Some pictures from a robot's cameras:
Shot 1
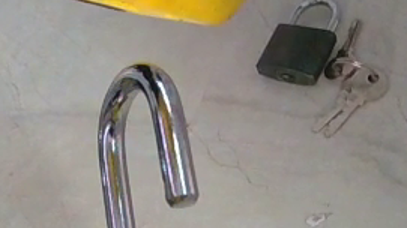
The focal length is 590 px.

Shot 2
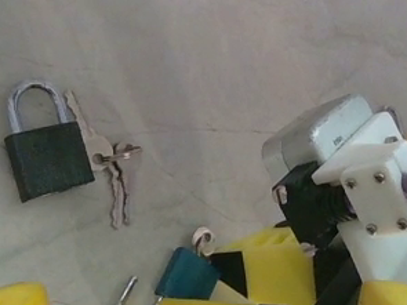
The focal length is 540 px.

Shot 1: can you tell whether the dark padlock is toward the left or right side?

right

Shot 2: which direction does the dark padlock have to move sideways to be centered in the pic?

right

